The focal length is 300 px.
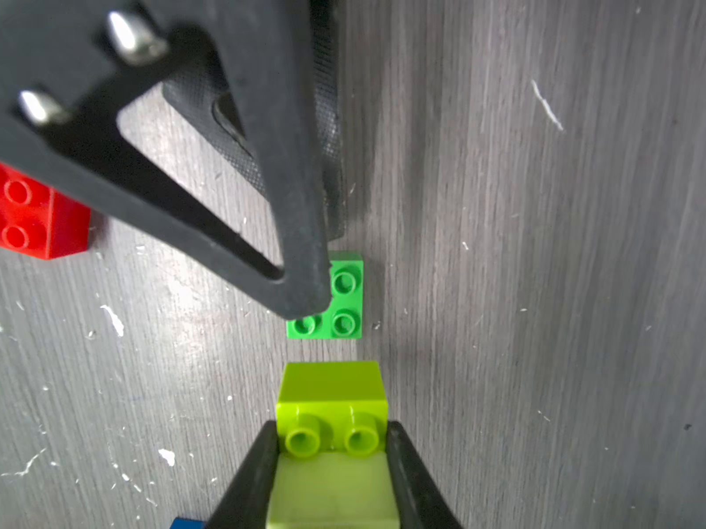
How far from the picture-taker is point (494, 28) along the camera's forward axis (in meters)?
0.119

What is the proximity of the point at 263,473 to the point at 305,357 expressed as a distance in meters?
0.074

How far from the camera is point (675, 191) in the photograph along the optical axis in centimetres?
13.5

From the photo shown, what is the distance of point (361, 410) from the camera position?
0.084 m

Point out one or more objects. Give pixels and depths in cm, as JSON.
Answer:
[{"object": "green brick", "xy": [345, 297], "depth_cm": 11.9}]

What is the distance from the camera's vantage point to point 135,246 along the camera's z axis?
132mm

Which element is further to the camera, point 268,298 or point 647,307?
point 647,307

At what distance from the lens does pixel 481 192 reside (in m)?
0.132

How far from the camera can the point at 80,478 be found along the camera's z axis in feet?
0.518

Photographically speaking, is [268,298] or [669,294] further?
[669,294]

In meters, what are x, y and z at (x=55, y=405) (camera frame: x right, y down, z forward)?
(-0.154, 0.068, 0.148)

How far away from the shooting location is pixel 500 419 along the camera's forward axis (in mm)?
157

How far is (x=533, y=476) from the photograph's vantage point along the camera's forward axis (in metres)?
0.165

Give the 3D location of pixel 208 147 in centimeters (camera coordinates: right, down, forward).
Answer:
(-6.1, -4.6, 12.4)

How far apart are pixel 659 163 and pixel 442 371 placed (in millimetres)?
128

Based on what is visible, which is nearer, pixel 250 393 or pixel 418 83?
pixel 418 83

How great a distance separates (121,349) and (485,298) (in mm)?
179

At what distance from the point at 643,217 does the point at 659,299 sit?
1.58 inches
